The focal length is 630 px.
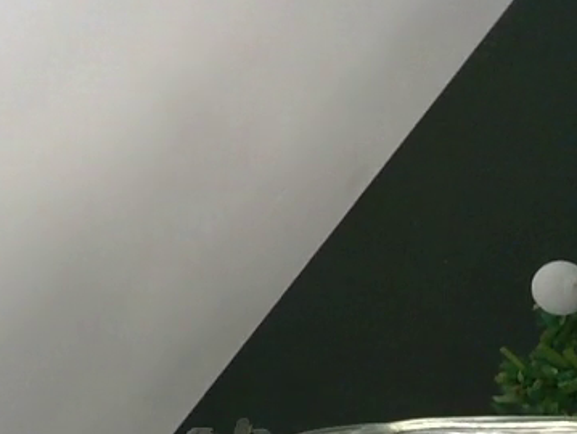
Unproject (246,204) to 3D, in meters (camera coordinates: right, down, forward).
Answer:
(-0.035, -0.010, 0.525)

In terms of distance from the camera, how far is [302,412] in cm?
50.3

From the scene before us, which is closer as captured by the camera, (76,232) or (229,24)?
(76,232)

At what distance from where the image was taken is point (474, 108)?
63.3cm

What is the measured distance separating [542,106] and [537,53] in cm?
7.6

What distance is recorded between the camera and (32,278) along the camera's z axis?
16.03 inches

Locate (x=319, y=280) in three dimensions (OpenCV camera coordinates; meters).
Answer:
(0.027, 0.058, 0.580)

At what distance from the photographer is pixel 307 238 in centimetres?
59.0

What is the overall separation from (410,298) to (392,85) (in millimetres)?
208

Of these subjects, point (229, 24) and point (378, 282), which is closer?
point (229, 24)

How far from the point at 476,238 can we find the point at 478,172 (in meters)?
0.073

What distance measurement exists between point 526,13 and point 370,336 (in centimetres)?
39.4

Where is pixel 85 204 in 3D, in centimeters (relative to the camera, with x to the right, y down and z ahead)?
(-13.8, -0.8, 42.1)

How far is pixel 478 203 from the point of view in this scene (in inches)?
22.05

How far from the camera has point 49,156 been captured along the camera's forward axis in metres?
0.393

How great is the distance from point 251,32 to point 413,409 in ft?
0.998

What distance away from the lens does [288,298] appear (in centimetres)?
58.2

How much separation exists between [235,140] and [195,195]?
0.176ft

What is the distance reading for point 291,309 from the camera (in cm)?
57.2

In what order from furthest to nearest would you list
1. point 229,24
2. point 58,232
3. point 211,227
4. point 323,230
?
point 323,230 > point 211,227 > point 229,24 > point 58,232

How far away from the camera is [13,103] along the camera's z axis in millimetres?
368

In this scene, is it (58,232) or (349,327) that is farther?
(349,327)

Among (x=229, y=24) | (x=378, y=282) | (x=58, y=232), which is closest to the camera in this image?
(x=58, y=232)
